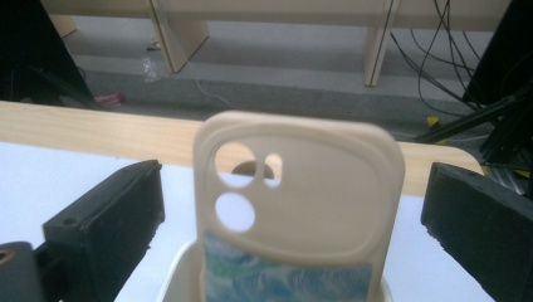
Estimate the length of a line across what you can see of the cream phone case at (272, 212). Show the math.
Physical size ≈ 8.1 cm
Endpoints: (195, 205), (393, 224)
Size in pixels = √((393 − 195)² + (224 − 205)²) = 199 px
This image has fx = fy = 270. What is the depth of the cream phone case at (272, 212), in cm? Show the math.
Depth = focal length × physical size ÷ size in pixels = 270 × 8.1 ÷ 199 = 11.0 cm
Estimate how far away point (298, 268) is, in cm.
11.6
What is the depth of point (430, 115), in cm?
135.5
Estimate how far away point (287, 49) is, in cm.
189.5
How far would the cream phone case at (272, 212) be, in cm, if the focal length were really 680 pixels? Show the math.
Depth = focal length × physical size ÷ size in pixels = 680 × 8.1 ÷ 199 = 27.7 cm
